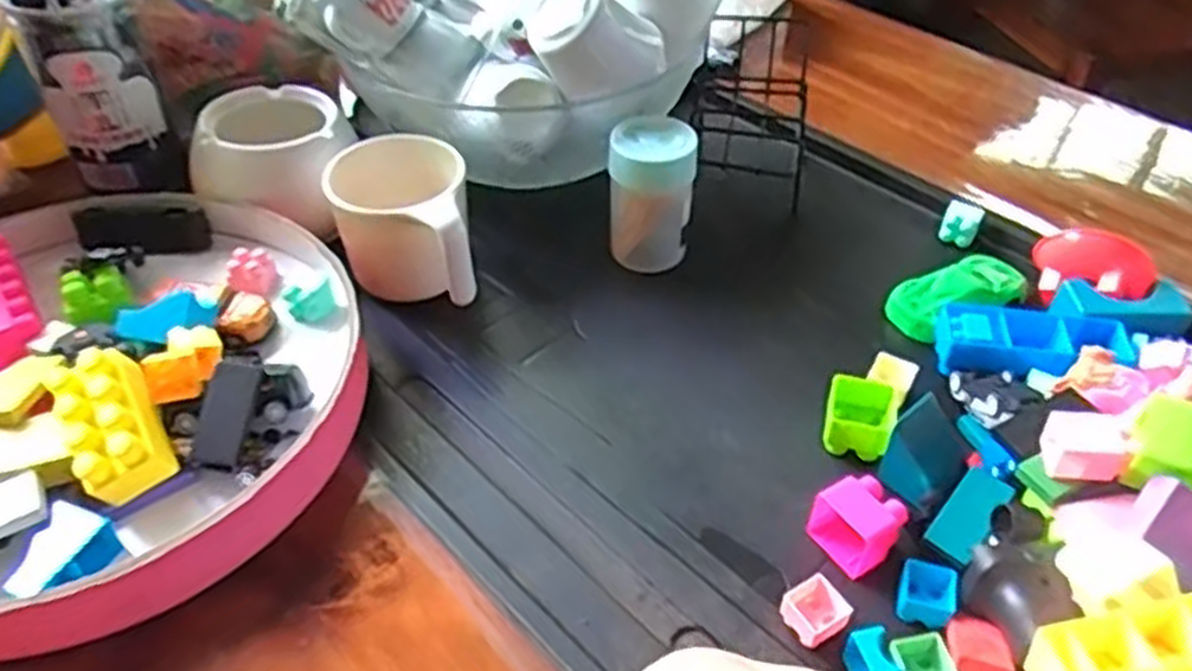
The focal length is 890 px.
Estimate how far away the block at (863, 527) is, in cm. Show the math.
Endpoints: (816, 493), (884, 560)
Physical size ≈ 4.2 cm
Apparent size = √((884 - 816)² + (560 - 493)²) = 95 px
Distance from the camera = focal length × physical size / apparent size = 890 × 4.2 / 95 = 39.3 cm
